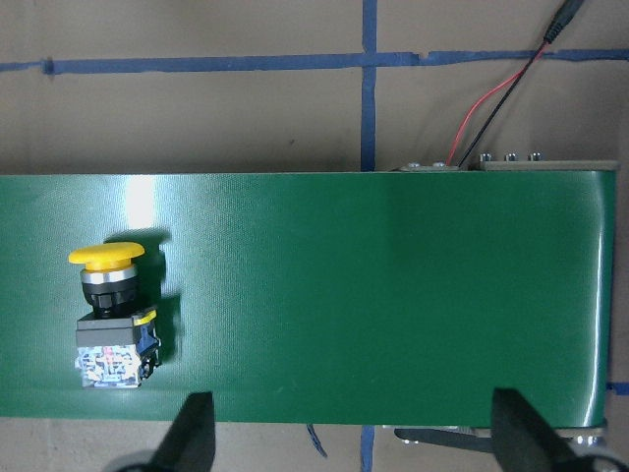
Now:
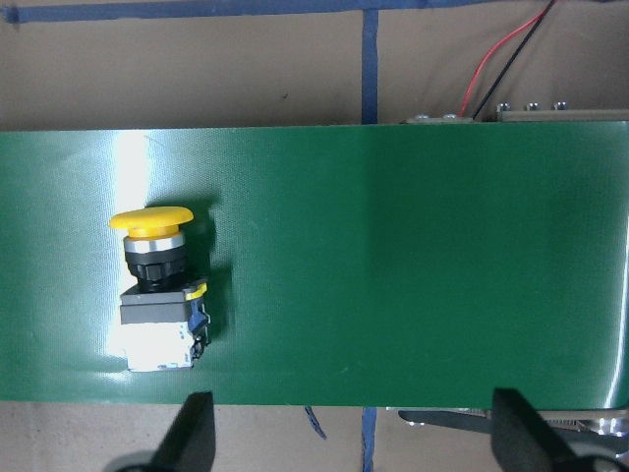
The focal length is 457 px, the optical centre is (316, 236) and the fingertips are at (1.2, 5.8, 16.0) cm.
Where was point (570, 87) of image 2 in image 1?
[547, 135]
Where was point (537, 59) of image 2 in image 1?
[517, 111]
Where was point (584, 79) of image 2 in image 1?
[559, 129]
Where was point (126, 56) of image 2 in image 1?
[147, 105]
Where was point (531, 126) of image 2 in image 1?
[509, 174]
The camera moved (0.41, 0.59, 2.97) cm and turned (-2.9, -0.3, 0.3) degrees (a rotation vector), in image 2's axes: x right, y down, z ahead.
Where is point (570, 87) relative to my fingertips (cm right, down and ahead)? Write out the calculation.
Match in image 1: (547, 135)
Lens distortion: small
Corrected for the turn = (547, 135) rotated by (2.9, 0.3, -0.3) degrees = (552, 109)
Parallax in y = 109 - 87 = 22 px
Pixels from centre = 109 - 236 = -127 px
Depth = (focal length * move down - pixels from centre * move ahead) / parallax = (457 * 0.59 - (-127) * 2.97) / 22 = (269.63 - (-377.19)) / 22 = 646.82 / 22 = 29.4 cm
Right of the camera = (x - centre x) * depth / focal length = (570 - 316) * 29.4 / 457 = 16.3 cm
Down from the camera = (y - centre y) * depth / focal length = (87 - 236) * 29.4 / 457 = -9.6 cm
Offset = (right, down, depth) - fingertips = (16.3, -9.6, 29.4) - (1.2, 5.8, 16.0) = (15.1, -15.4, 13.4) cm
Would the fingertips close on that exact spot? no
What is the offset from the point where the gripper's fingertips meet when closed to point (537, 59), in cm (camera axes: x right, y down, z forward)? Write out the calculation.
Match in image 1: (517, 111)
Lens distortion: small
Corrected for the turn = (517, 111) rotated by (2.9, 0.3, -0.3) degrees = (522, 84)
Parallax in y = 84 - 59 = 25 px
Pixels from centre = 84 - 236 = -152 px
Depth = (focal length * move down - pixels from centre * move ahead) / parallax = (457 * 0.59 - (-152) * 2.97) / 25 = (269.63 - (-451.44)) / 25 = 721.07 / 25 = 28.8 cm
Right of the camera = (x - centre x) * depth / focal length = (537 - 316) * 28.8 / 457 = 13.9 cm
Down from the camera = (y - centre y) * depth / focal length = (59 - 236) * 28.8 / 457 = -11.2 cm
Offset = (right, down, depth) - fingertips = (13.9, -11.2, 28.8) - (1.2, 5.8, 16.0) = (12.7, -17.0, 12.8) cm
Would the fingertips close on that exact spot? no
